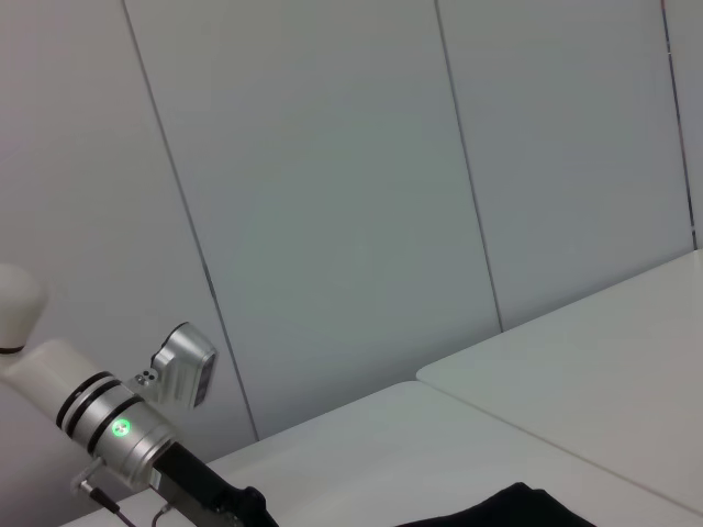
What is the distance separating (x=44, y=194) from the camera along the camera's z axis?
77.4 centimetres

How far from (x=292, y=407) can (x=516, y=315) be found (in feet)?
1.207

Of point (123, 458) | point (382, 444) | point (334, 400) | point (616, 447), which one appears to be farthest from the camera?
point (334, 400)

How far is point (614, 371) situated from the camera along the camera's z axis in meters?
0.776

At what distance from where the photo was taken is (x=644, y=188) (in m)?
1.064

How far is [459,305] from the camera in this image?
0.983m

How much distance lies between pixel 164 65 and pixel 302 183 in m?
0.218

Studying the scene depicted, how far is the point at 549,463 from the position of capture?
0.625 meters

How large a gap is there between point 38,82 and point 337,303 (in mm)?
448

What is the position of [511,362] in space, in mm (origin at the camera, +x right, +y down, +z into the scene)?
(200, 127, 871)

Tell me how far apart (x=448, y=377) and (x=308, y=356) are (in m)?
0.193

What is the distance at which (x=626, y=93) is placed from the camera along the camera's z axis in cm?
102.2

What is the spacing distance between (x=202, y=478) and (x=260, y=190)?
17.06 inches

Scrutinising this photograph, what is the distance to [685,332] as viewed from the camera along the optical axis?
831 mm

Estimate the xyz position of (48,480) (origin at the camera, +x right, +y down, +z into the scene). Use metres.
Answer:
(-0.377, 0.262, 0.820)

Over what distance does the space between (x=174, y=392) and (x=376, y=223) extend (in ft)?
1.329

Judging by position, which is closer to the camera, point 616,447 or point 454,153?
point 616,447

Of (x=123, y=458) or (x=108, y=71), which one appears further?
(x=108, y=71)

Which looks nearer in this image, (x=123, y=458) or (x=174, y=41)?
(x=123, y=458)

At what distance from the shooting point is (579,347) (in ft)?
2.831

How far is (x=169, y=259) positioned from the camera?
0.832 metres

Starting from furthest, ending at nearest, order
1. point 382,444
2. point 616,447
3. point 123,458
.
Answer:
1. point 382,444
2. point 616,447
3. point 123,458

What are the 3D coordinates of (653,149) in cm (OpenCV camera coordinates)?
(46.4, -18.3, 105.8)
